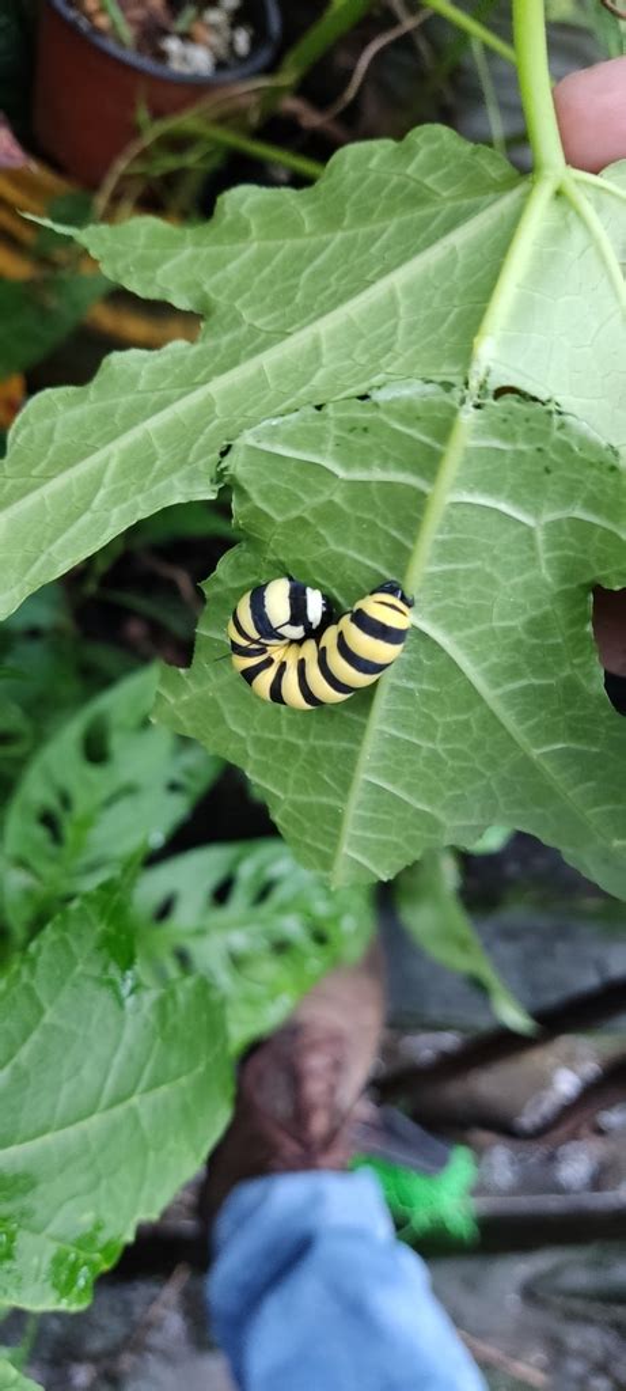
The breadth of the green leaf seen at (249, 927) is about 0.08 m.
